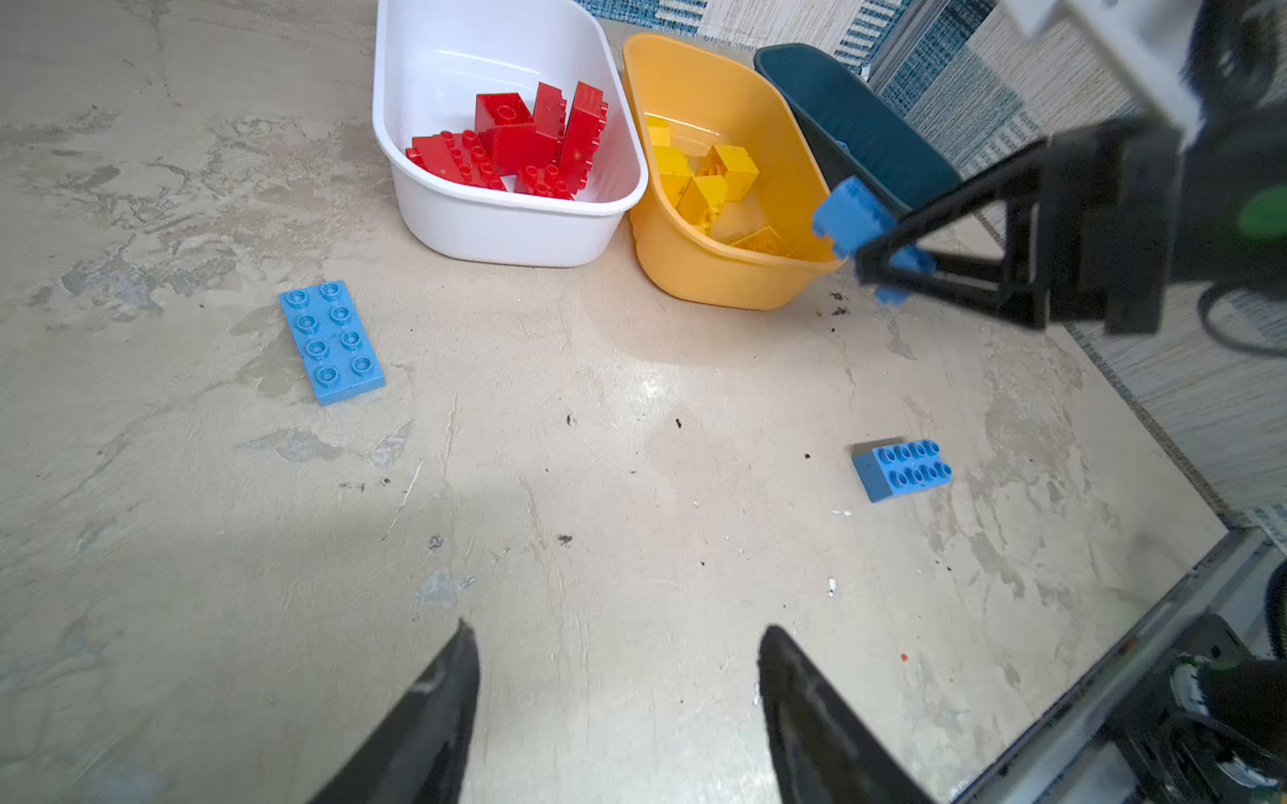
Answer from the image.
1. Wiping the photo from its right edge toward its left edge, which gets reached sooner, the yellow lego located at x=726, y=163 or the blue lego located at x=324, y=322?
(A) the yellow lego
(B) the blue lego
(A) the yellow lego
2. If the photo were cut vertically halfway between the blue lego located at x=324, y=322 and the yellow lego located at x=726, y=163, would the yellow lego located at x=726, y=163 be on the left or right piece?
(A) right
(B) left
(A) right
3. If a cord tied at the lens exactly reached the blue lego located at x=324, y=322, would it be too short for the yellow lego located at x=726, y=163?
(A) yes
(B) no
(A) yes
4. If the blue lego located at x=324, y=322 is ranked as more distant from the camera than the yellow lego located at x=726, y=163, is that ranking correct or wrong?
(A) wrong
(B) correct
(A) wrong
